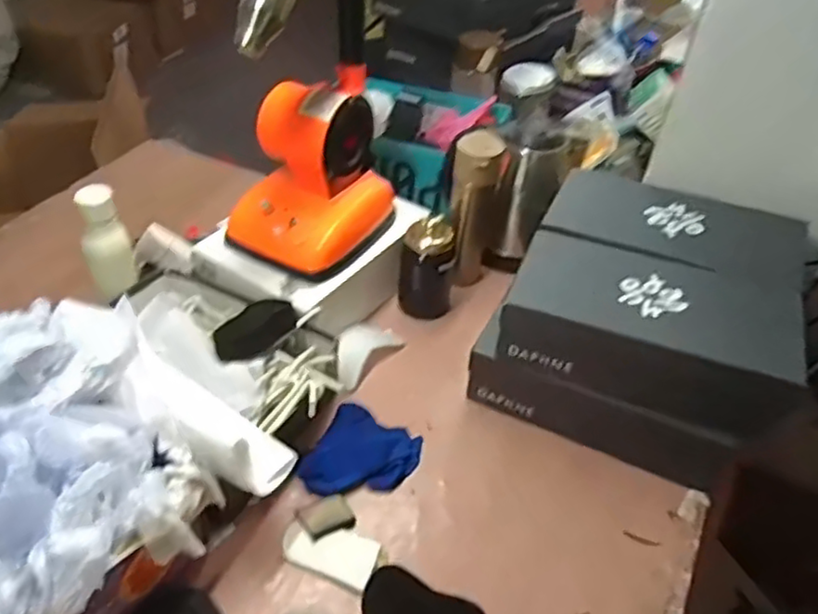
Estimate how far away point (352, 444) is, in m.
0.798
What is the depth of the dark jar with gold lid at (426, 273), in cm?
98.3
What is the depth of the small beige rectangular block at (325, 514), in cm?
76.2
